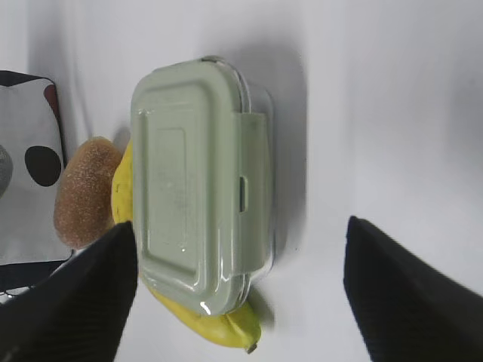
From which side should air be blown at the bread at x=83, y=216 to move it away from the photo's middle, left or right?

Right

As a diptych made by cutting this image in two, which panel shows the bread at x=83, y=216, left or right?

Left

